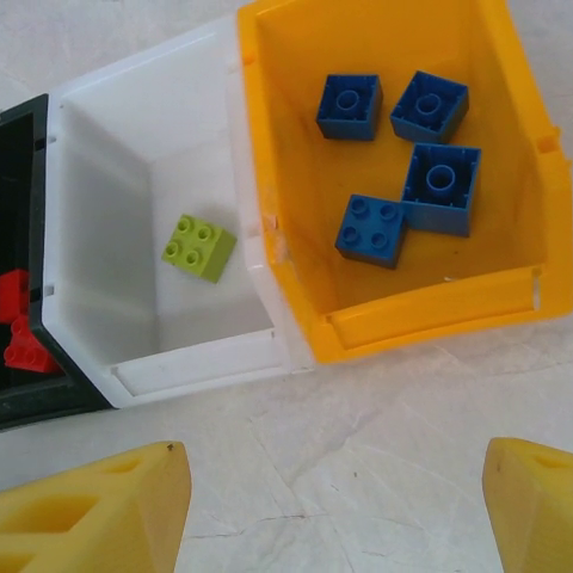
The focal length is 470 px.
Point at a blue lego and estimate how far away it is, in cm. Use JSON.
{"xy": [430, 112], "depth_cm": 26.2}
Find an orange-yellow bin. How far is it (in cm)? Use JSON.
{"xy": [506, 275], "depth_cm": 20.0}
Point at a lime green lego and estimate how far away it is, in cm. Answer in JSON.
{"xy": [198, 247], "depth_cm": 28.0}
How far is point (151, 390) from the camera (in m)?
0.250
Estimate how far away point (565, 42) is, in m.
0.264
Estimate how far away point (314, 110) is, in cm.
29.1
